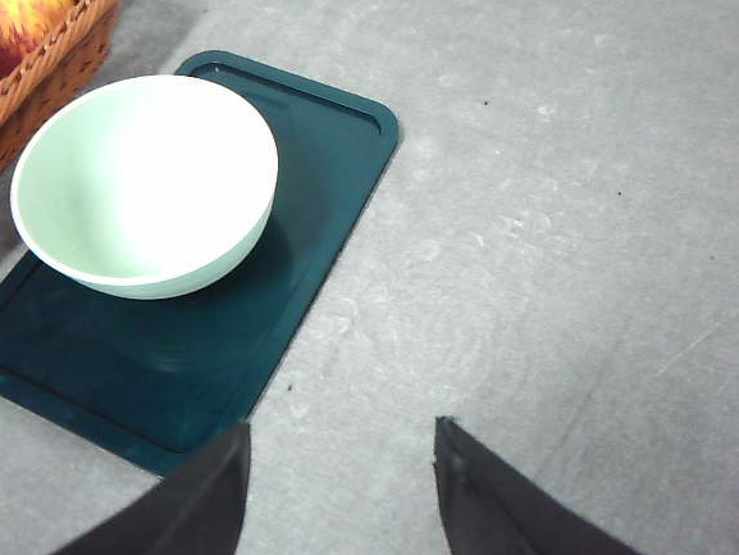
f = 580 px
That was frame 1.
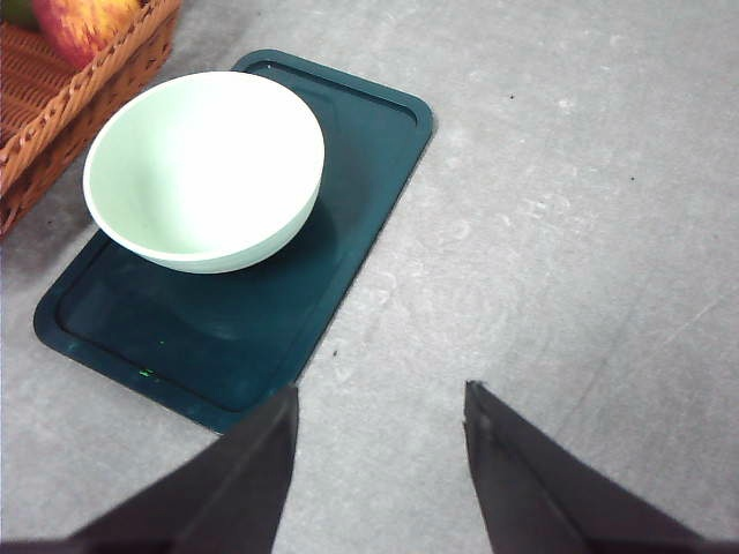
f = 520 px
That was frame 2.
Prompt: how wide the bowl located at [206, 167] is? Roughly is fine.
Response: About 13 centimetres

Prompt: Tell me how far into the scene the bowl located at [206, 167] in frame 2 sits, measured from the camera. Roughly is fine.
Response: About 34 centimetres

